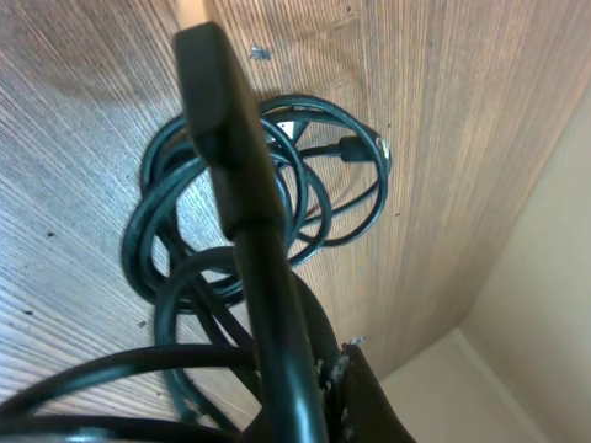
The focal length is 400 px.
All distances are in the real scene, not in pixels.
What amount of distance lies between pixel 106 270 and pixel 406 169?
239mm

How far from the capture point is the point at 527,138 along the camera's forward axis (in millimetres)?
414

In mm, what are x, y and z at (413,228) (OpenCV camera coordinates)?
(130, 7, 430)

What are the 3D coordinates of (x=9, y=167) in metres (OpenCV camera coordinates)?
(-0.122, -0.023, 0.181)

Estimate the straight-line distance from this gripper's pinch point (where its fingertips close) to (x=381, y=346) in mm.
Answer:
680

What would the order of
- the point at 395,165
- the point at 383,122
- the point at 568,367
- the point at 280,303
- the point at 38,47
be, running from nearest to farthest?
the point at 280,303, the point at 38,47, the point at 383,122, the point at 395,165, the point at 568,367

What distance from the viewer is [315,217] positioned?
12.07 inches

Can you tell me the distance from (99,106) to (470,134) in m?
0.299

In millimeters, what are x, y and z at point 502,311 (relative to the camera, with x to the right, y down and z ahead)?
(429, 187, 785)

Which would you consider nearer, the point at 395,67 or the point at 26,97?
the point at 26,97

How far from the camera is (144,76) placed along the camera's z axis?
0.589 feet

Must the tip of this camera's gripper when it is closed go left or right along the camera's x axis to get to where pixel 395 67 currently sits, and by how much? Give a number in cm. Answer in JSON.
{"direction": "right", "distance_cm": 5.6}

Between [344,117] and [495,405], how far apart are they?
0.954 meters

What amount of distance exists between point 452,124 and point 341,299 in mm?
241

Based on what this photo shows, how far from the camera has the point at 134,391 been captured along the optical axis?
1.250 ft

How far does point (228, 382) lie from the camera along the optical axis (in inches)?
18.76

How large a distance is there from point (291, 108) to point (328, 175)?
7.6cm

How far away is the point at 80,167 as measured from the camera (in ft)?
0.646

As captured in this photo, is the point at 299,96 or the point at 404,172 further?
the point at 404,172

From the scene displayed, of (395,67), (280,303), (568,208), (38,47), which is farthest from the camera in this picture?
(568,208)

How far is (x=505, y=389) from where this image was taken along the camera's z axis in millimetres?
923

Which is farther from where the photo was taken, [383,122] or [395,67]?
[383,122]

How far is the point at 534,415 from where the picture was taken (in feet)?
2.840

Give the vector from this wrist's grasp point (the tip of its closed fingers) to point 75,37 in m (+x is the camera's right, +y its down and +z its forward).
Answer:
(-0.090, -0.103, 0.063)

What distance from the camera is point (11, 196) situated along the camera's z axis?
19.1 cm

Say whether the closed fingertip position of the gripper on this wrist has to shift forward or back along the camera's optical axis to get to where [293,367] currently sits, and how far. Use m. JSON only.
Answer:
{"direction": "back", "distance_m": 0.032}

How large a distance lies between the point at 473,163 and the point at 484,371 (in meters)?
0.771
